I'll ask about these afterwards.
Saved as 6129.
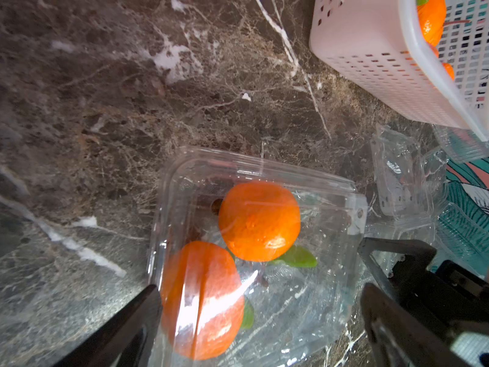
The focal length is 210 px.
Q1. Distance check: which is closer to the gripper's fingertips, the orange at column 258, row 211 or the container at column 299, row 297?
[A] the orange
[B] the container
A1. A

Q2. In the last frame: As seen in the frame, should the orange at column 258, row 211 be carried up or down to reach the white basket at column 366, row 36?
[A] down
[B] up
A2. B

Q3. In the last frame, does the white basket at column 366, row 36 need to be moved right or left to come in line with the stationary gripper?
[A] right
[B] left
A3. B

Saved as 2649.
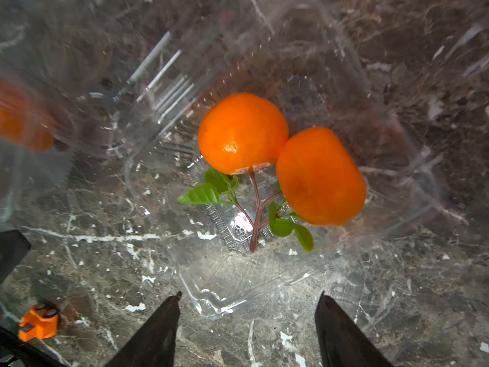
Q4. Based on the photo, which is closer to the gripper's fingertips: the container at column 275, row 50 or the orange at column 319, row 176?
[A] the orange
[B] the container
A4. A

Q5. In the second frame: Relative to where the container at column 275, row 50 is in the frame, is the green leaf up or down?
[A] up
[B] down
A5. B

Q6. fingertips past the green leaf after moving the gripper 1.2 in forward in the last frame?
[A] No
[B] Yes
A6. A

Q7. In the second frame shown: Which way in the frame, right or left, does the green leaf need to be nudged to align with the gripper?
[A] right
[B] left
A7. B

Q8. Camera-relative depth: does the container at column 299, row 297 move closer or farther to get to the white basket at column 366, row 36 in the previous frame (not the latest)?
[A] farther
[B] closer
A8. B

